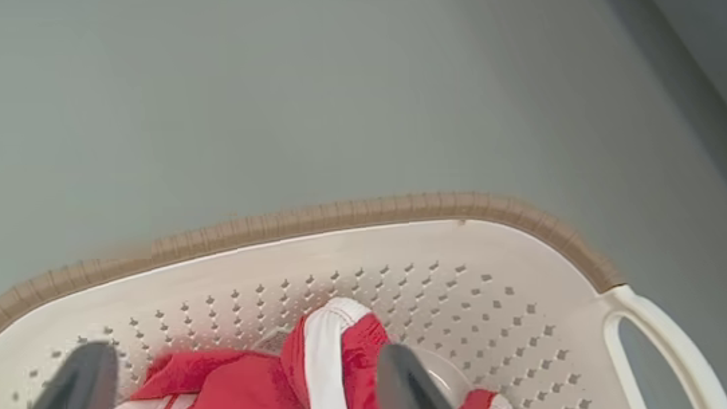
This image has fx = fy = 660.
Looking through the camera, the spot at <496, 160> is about 50.4 centimeters away.
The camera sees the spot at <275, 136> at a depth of 47.6 centimeters.
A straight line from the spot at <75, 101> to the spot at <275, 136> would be 14.3 centimeters long.
